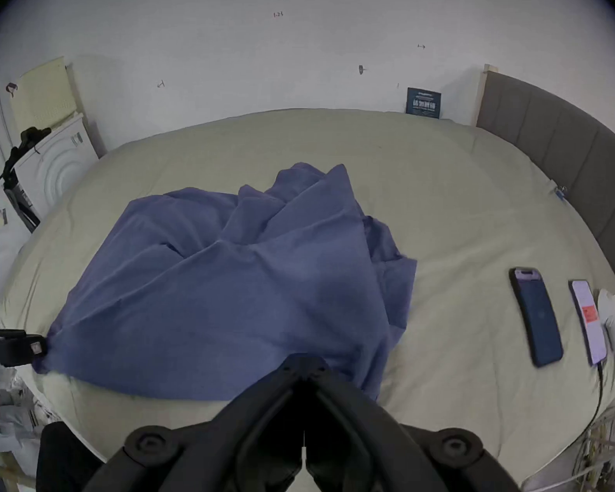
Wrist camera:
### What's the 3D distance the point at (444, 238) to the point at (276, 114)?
Close to 82.9 cm.

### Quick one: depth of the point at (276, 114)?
About 81.9 cm.

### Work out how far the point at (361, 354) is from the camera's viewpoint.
Depth: 16.7 cm.

